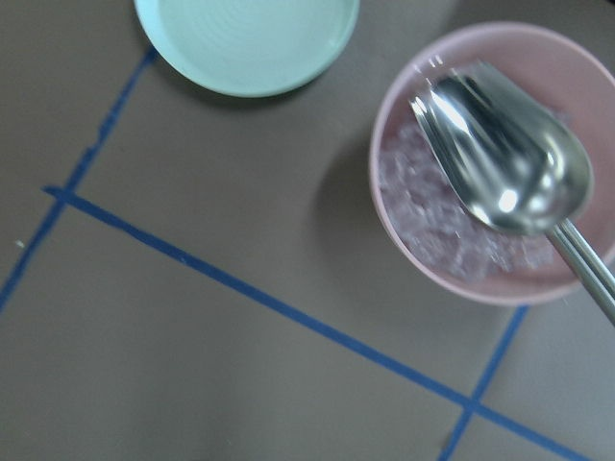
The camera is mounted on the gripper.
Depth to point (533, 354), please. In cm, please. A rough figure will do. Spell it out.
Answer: Forty-one centimetres
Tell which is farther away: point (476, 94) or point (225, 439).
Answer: Point (225, 439)
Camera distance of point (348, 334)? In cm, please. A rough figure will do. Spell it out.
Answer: Forty centimetres
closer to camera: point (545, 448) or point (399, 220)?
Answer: Point (399, 220)
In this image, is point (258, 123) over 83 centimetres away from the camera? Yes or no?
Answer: No
